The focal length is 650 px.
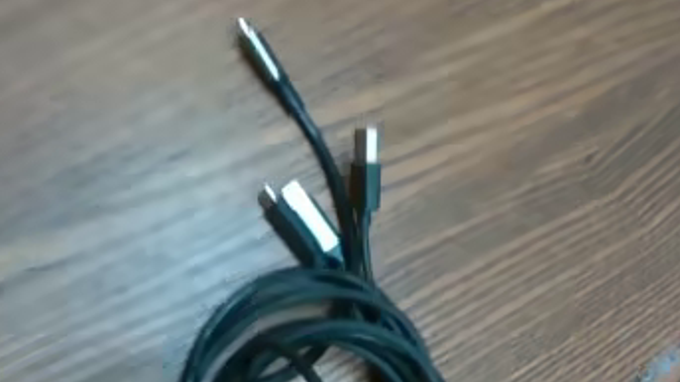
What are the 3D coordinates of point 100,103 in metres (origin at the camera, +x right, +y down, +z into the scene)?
(-0.091, -0.033, 0.241)

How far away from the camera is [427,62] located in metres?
0.284

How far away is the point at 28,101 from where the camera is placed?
0.234 m

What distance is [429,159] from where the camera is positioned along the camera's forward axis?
270 mm

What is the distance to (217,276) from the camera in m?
0.232

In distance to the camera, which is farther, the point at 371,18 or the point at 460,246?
the point at 371,18

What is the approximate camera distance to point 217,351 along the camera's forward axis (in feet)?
0.718

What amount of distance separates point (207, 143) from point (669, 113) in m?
0.219

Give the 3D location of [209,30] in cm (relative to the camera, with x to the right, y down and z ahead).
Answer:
(-5.4, -6.6, 26.2)

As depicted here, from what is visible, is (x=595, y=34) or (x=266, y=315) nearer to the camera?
(x=266, y=315)

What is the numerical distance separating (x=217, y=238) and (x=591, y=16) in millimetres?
213

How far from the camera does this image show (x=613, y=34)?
1.041 feet

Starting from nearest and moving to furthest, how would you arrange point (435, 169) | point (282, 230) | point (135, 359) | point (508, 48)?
point (135, 359) < point (282, 230) < point (435, 169) < point (508, 48)

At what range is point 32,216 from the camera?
0.222 m

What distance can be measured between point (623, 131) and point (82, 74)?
23.7 cm

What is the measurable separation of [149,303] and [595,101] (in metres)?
0.216

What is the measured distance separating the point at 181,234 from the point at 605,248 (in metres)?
0.177

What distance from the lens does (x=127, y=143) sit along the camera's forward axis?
0.784ft

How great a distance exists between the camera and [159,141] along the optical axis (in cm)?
24.2

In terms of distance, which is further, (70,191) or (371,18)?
(371,18)

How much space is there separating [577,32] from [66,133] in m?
0.235

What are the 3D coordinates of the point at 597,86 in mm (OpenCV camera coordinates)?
(121, -49, 304)

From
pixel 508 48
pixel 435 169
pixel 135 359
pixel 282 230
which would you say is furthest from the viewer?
pixel 508 48
